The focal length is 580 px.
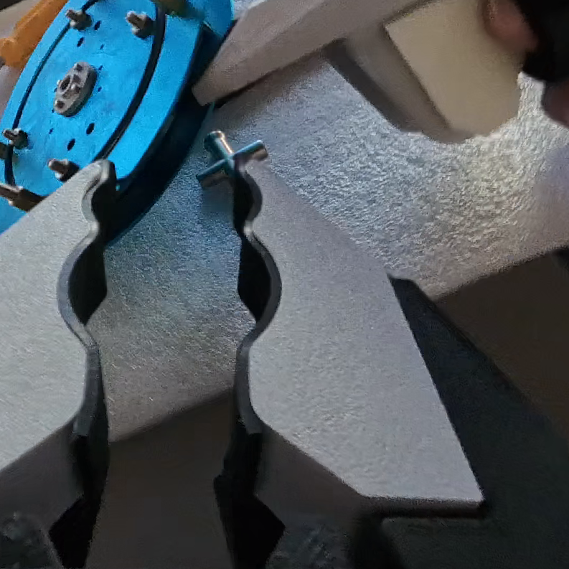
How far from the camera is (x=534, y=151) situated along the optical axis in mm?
198

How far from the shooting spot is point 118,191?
0.470ft

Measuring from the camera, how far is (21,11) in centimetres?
30.2

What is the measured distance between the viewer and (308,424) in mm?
75

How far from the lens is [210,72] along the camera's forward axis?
0.475ft

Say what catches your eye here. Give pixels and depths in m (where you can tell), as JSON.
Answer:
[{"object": "blue two-plate disc assembly", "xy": [101, 79], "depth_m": 0.166}, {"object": "small cross-shaped key", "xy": [227, 158]}]

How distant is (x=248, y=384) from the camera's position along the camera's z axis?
0.079 metres

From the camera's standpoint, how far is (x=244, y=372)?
0.080m
